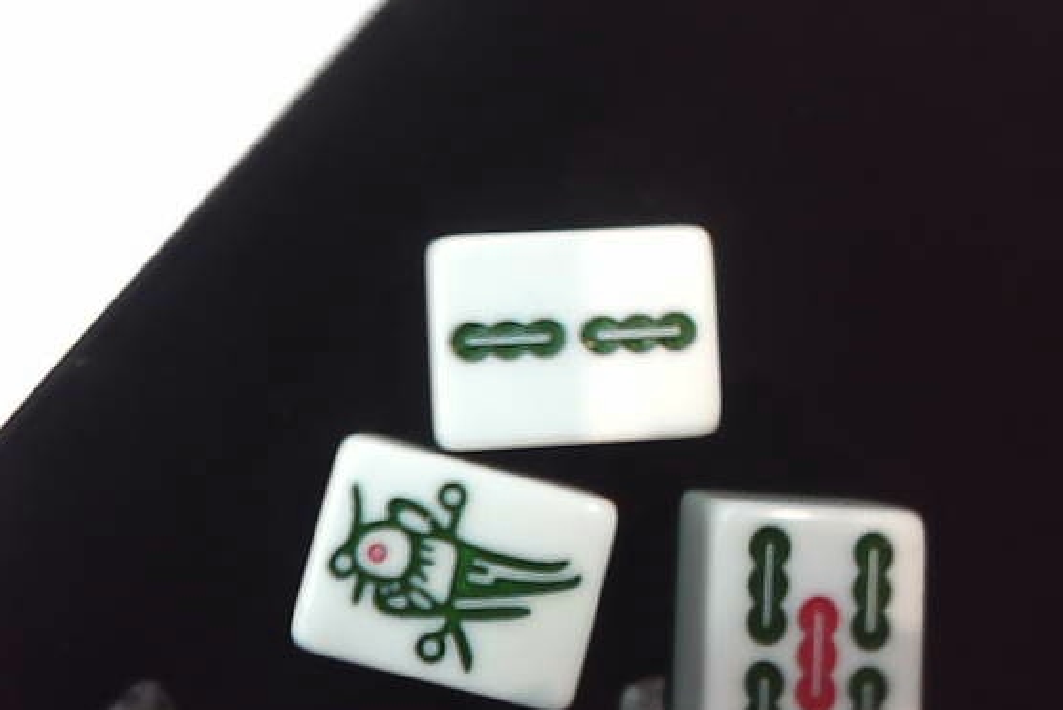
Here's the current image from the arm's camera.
[request] To grasp the white tile at (454, 575), what opening width is needed in m? Digits only.
[reply] 0.044
